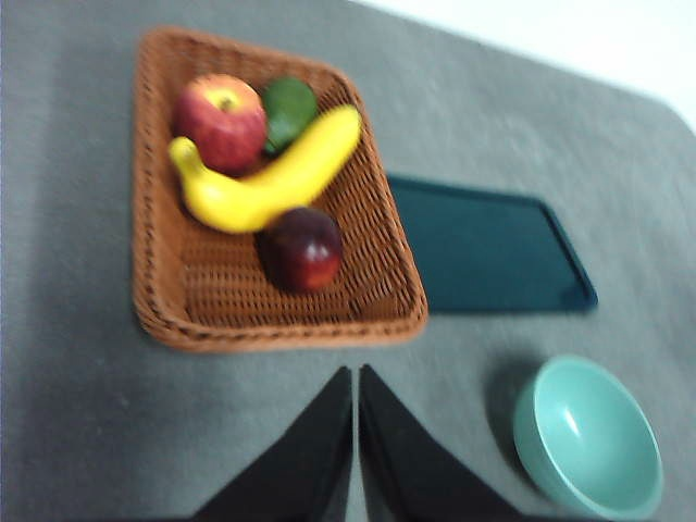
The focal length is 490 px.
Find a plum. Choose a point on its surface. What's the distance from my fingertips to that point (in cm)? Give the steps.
Where the fingertips would meet: pixel (360, 380), depth: about 12.3 cm
Plum: pixel (305, 247), depth: about 34.0 cm
Forward = object depth - fingertip depth = 34.0 - 12.3 = 21.7 cm
Right of the fingertips: about -3.6 cm
Down from the fingertips: about -4.0 cm
Straight-line distance = sqrt(forward^2 + right^2 + down^2) = sqrt(21.7^2 + (-3.6)^2 + (-4.0)^2) = 22.4 cm
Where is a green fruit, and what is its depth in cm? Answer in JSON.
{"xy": [289, 109], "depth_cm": 41.6}
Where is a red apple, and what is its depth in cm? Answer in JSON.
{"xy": [216, 120], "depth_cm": 35.7}
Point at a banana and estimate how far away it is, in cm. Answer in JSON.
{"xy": [272, 179], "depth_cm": 37.9}
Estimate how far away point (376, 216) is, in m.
0.406
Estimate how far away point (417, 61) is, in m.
0.689
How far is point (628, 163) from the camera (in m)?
0.800
